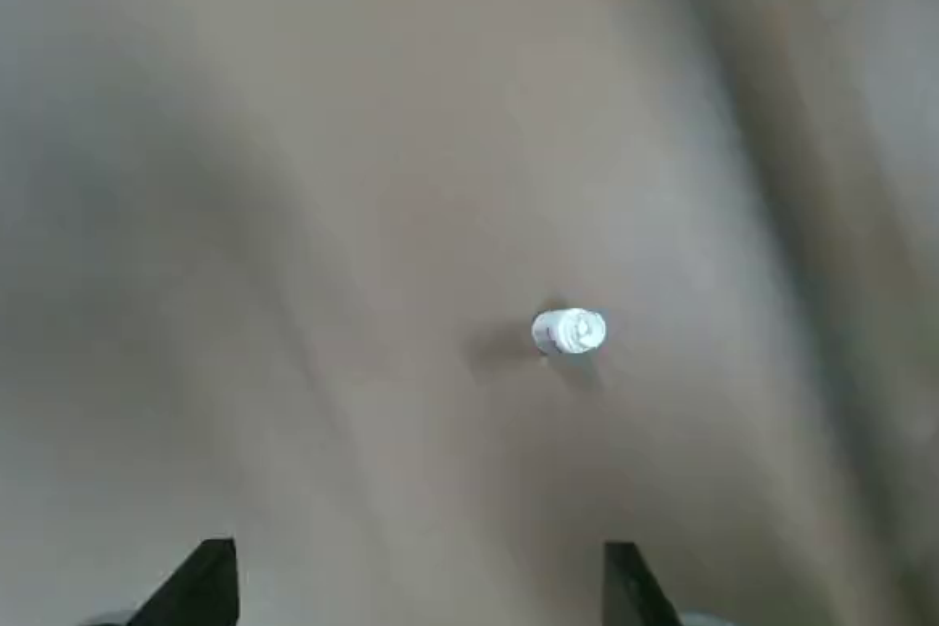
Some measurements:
How far should you strafe to line up with the small white bottle? (Unit: centimeters) 8.7 cm to the right
how much further forward from the jaw tips to the small white bottle
(Unit: centimeters) 30.0 cm
